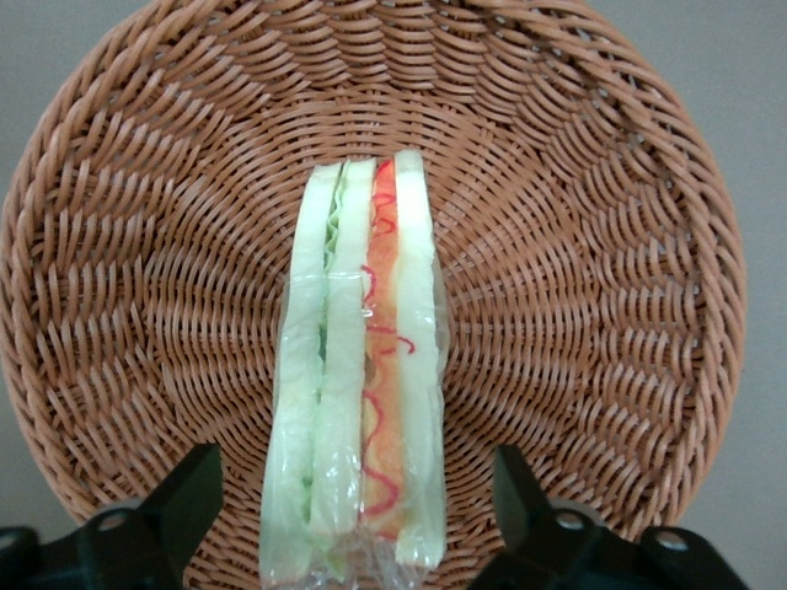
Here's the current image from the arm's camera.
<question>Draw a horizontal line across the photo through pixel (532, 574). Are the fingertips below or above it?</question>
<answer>Above.</answer>
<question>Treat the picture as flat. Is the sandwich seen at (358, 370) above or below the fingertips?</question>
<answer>Above.</answer>
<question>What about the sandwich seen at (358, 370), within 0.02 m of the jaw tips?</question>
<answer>No.</answer>
